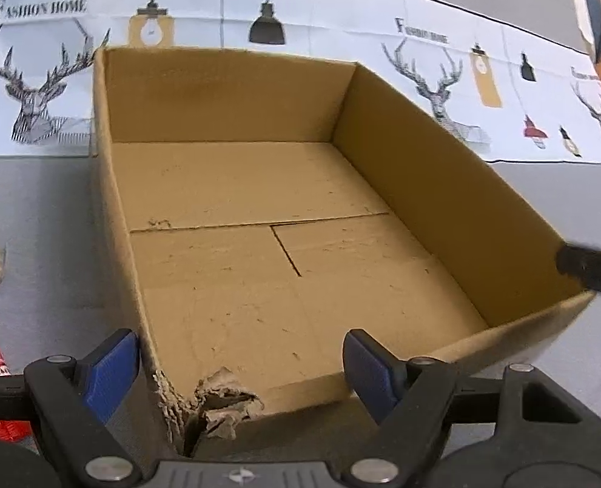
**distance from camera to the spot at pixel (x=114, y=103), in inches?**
About 14.7 in.

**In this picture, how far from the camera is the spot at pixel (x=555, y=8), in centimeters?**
92.3 cm.

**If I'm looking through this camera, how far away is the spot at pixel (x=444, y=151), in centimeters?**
Roughly 36.5 cm.

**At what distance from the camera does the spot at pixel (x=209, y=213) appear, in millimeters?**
353 mm or so.

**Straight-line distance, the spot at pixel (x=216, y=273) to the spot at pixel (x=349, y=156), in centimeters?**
About 23.8 cm.

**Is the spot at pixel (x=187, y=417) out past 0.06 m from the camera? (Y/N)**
Y

